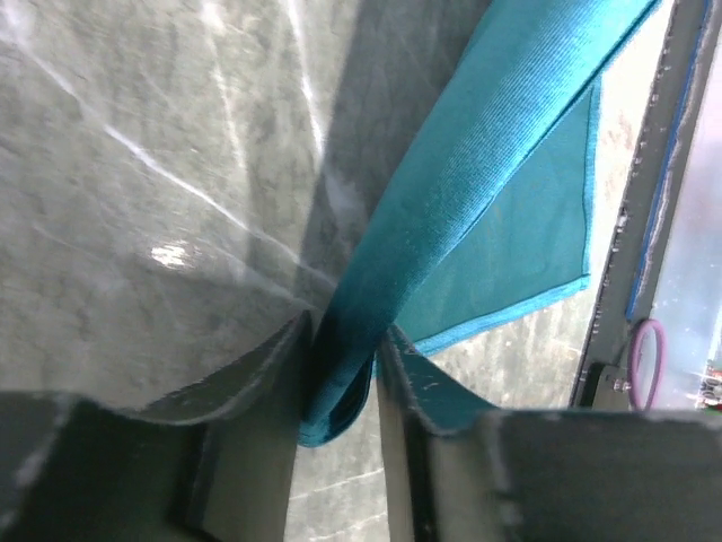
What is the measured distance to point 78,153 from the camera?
4.05 inches

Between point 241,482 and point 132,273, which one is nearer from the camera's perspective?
point 241,482

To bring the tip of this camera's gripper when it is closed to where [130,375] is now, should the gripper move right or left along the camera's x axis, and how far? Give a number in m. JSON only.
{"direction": "left", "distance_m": 0.056}

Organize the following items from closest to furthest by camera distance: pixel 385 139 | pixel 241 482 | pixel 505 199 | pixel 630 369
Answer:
pixel 241 482 < pixel 385 139 < pixel 505 199 < pixel 630 369

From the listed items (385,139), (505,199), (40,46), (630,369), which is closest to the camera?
(40,46)

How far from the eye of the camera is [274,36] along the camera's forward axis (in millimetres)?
130

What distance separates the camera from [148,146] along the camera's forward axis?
0.113m

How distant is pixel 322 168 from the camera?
149 mm

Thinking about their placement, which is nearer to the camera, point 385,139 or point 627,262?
point 385,139

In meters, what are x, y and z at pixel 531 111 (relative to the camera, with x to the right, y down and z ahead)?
(0.046, -0.043, 0.116)

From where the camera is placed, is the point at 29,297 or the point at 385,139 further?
the point at 385,139

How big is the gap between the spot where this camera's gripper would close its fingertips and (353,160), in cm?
5.8

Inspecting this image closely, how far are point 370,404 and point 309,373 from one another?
49 millimetres

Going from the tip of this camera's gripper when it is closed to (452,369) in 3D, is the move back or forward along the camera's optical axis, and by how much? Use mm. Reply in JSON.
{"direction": "forward", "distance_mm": 71}

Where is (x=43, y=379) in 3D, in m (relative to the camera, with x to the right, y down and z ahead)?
(-0.076, 0.026, 0.105)

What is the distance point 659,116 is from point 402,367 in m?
0.380

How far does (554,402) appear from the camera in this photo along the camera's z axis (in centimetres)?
31.2

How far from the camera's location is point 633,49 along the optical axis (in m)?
0.304

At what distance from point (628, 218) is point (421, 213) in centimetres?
29.6

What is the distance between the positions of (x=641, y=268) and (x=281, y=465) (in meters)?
0.382

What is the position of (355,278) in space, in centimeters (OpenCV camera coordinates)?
(-0.1, 0.1, 13.9)

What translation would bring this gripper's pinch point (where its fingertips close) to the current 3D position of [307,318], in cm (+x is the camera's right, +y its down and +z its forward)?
(-1.1, -0.3, -0.7)

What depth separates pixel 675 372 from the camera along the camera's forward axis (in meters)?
0.537

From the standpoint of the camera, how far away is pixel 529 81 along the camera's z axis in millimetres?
114

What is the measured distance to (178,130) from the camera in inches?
4.60
